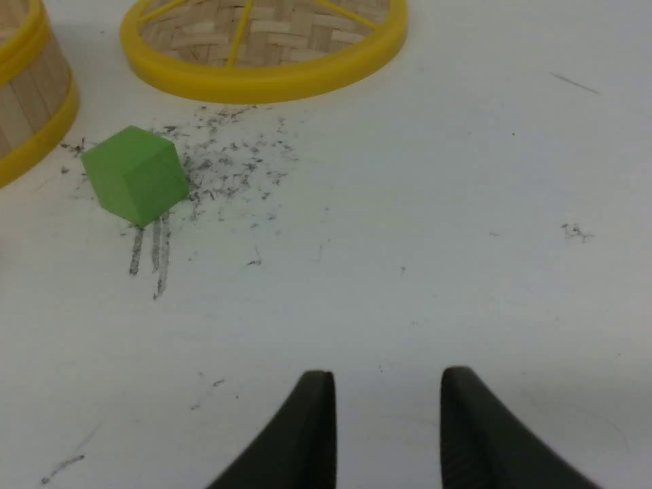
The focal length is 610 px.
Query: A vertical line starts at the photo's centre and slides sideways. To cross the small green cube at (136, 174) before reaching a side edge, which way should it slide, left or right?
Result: left
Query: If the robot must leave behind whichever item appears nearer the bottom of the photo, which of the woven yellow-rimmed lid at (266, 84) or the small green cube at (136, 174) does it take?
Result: the woven yellow-rimmed lid
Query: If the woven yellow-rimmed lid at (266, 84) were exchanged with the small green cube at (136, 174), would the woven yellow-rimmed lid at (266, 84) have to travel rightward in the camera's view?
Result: no
